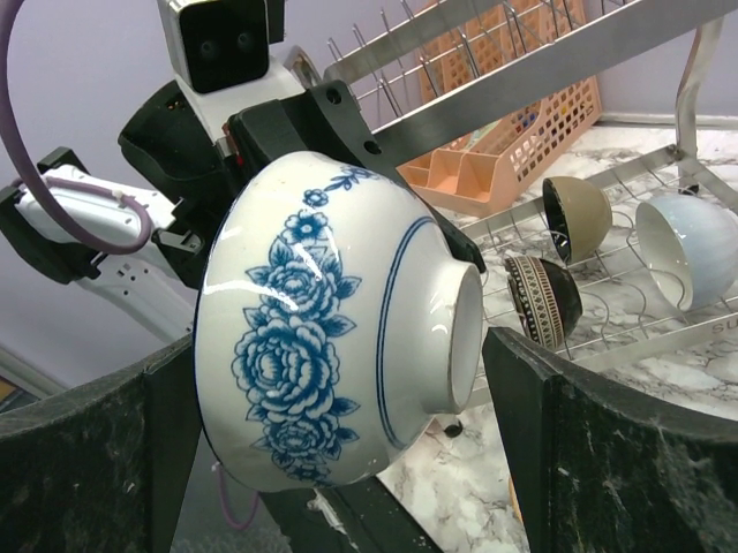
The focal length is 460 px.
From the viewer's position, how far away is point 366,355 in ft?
0.37

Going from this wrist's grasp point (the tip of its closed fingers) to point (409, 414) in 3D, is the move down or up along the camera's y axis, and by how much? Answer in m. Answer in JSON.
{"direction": "down", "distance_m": 0.019}

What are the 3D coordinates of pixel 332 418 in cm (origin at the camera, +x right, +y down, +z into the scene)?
(-1.0, 3.5, 11.5)

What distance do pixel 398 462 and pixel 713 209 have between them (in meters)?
0.42

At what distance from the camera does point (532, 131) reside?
75.8 cm

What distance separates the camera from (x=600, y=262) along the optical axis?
1.985ft

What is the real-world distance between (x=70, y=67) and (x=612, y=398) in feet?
2.49

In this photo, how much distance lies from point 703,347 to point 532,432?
1.555 ft

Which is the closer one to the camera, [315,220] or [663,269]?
[315,220]

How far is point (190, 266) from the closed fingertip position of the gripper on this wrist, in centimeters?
23.7

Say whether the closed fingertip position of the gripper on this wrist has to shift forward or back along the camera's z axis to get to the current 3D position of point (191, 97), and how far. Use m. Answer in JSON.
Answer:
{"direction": "forward", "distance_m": 0.068}

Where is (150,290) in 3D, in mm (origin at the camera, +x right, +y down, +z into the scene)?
(-256, 14, 524)

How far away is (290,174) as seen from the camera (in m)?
0.13

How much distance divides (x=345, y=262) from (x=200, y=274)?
0.861 feet

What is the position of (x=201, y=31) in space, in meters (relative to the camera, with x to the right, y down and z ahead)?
(-0.073, -0.107, 0.194)

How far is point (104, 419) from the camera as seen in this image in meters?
0.08

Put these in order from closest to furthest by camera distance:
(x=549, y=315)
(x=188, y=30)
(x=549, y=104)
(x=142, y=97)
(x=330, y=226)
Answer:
(x=330, y=226)
(x=188, y=30)
(x=549, y=315)
(x=142, y=97)
(x=549, y=104)

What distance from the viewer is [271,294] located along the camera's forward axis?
112mm

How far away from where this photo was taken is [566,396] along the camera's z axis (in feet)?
0.29

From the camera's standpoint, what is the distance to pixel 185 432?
4.74 inches

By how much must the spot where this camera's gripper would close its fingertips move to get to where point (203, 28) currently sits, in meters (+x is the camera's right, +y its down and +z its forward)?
(-0.066, -0.126, 0.045)

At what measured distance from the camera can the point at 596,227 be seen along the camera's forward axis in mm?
528

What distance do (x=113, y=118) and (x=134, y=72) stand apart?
7.5 centimetres

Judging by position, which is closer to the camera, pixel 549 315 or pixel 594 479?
pixel 594 479

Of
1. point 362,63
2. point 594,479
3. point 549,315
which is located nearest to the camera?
point 594,479

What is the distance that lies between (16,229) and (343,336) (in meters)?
0.46

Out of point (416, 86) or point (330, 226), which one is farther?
point (416, 86)
